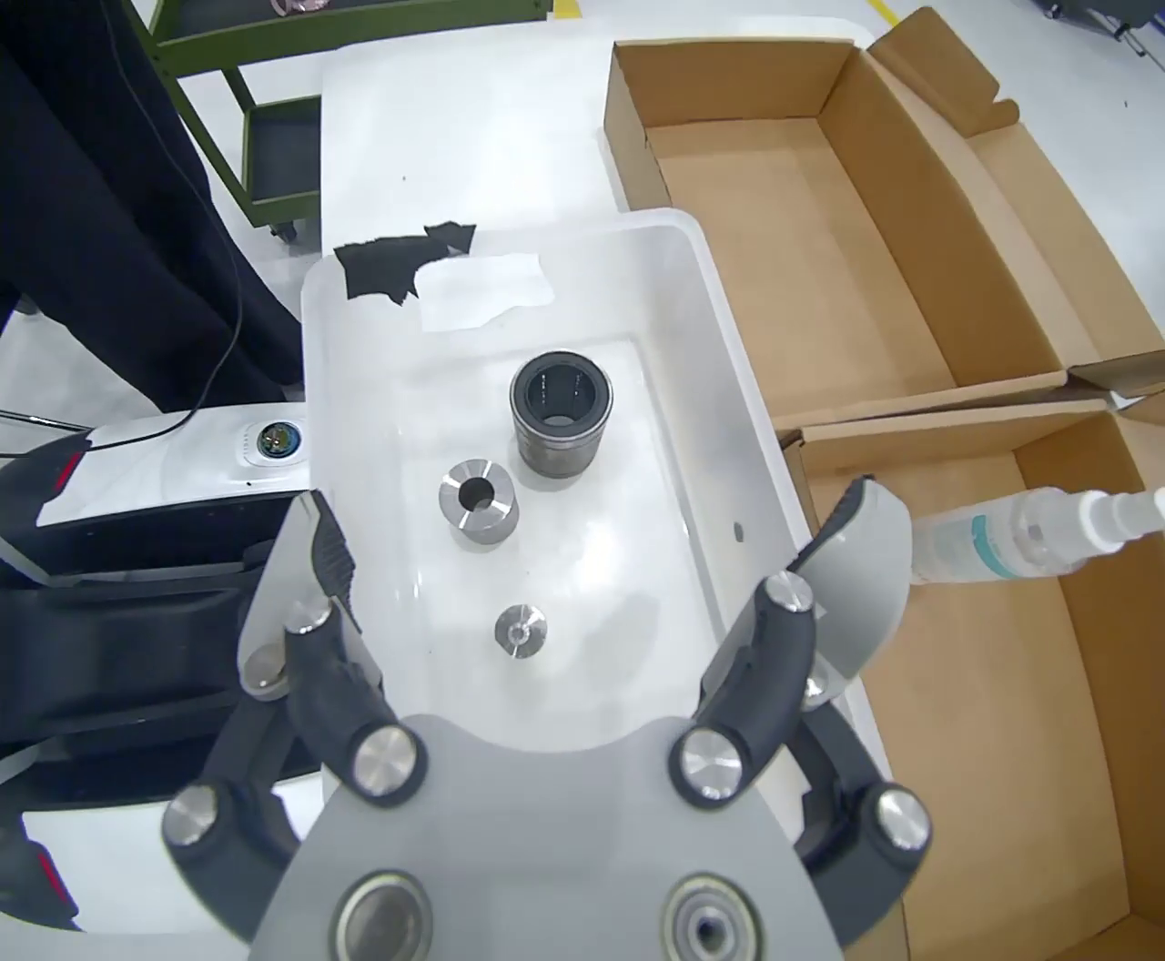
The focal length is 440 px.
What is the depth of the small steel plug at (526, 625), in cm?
23.7
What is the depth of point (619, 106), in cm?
31.4
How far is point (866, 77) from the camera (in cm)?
31.3
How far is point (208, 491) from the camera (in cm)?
50.1
